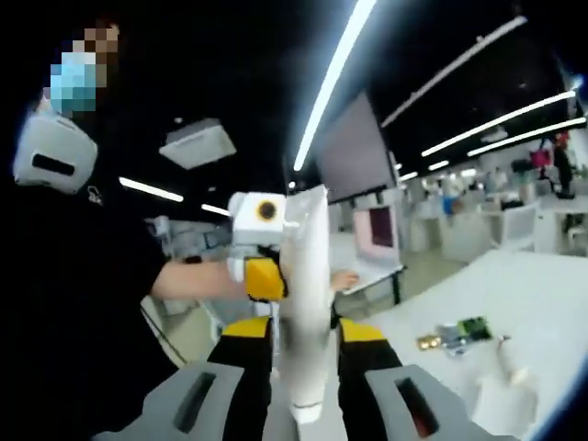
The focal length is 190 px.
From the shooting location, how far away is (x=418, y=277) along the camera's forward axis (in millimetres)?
2336

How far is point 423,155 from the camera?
432.2cm

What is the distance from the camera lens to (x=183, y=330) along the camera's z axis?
2.255 metres

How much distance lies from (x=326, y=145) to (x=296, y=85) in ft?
5.646

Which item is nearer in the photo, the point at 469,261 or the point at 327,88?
the point at 327,88

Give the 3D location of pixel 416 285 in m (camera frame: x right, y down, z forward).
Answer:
(1.435, 0.715, 2.149)

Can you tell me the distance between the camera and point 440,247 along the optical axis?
10.284ft

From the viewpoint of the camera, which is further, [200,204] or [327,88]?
[200,204]

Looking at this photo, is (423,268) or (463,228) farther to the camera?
(423,268)

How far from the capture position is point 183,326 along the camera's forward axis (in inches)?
93.70

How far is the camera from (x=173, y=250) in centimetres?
451.8

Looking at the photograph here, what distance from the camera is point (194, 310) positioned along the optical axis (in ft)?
10.292

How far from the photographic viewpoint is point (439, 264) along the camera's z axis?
248.8cm

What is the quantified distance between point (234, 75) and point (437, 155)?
16.105 ft

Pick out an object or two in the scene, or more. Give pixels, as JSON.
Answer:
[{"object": "white tube", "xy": [308, 285]}, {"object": "white bottle", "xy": [507, 356]}, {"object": "table", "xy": [533, 294]}]

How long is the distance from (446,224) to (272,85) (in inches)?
120.37

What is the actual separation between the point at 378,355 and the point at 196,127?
283.2 centimetres

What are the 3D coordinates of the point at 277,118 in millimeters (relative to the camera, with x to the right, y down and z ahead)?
(-427, -1693, 2586)
